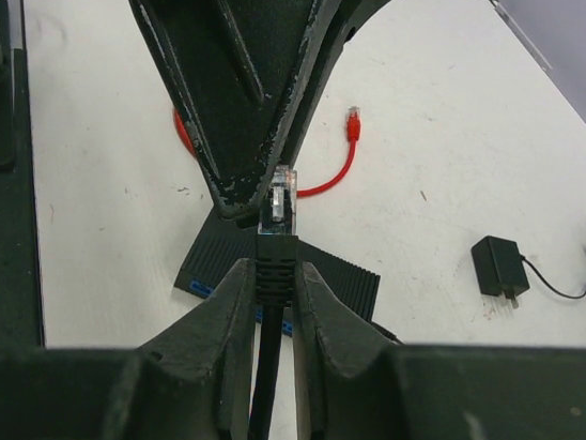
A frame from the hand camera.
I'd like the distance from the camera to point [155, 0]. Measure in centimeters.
13.9 centimeters
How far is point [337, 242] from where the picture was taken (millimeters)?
399 millimeters
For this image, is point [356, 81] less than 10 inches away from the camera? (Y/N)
N
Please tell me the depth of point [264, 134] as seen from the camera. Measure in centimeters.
13.9 centimeters
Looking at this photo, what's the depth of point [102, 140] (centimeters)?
37.7 centimeters
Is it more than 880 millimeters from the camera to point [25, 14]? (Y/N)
N
